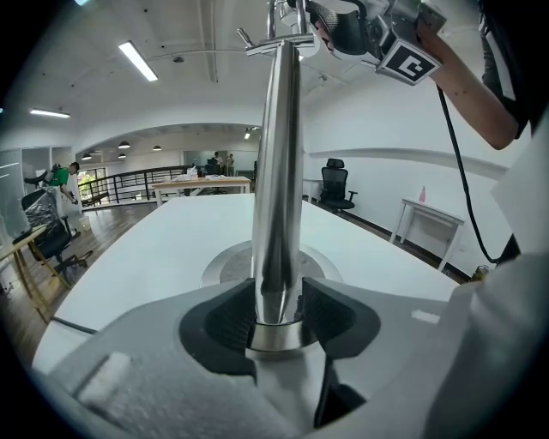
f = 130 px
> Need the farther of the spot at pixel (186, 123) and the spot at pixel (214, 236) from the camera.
spot at pixel (186, 123)
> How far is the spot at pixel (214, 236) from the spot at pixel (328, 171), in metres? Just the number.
2.44
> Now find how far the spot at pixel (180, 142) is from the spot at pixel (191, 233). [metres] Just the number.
5.92
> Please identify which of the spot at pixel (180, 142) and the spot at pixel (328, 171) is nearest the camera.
spot at pixel (328, 171)
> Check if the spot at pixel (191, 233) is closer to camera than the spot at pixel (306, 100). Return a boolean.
True
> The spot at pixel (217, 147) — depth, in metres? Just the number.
4.47
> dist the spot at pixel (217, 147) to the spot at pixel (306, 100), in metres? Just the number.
3.60
